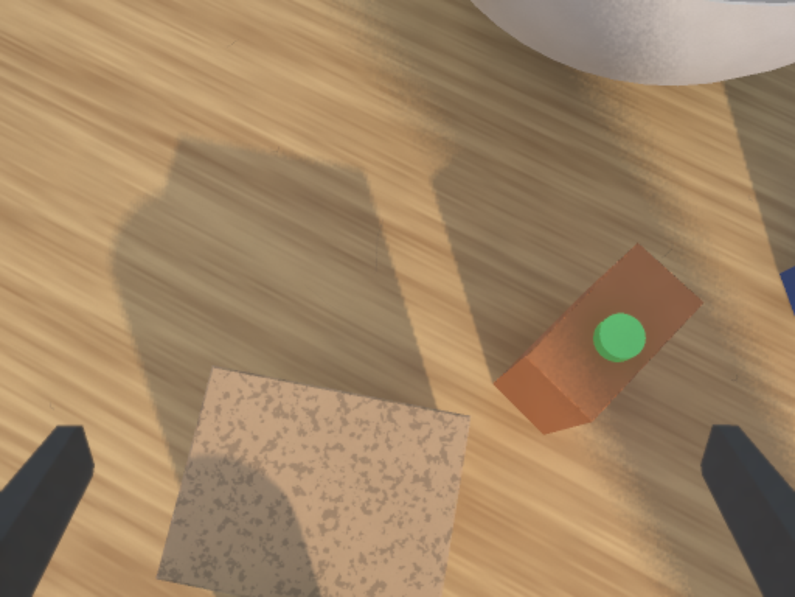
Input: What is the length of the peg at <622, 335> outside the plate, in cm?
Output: 0.7
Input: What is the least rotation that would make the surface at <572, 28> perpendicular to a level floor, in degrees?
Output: 9
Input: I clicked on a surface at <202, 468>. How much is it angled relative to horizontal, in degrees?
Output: 0
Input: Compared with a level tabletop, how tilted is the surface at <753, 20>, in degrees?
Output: 89
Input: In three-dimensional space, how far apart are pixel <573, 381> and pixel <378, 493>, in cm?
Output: 8.0
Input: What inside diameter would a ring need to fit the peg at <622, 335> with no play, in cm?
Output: 1.6
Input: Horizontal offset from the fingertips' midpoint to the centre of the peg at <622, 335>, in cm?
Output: 9.0
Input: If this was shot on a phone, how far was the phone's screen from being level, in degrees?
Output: 15
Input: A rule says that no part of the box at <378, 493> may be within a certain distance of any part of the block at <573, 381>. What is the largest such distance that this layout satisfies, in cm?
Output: 3.2
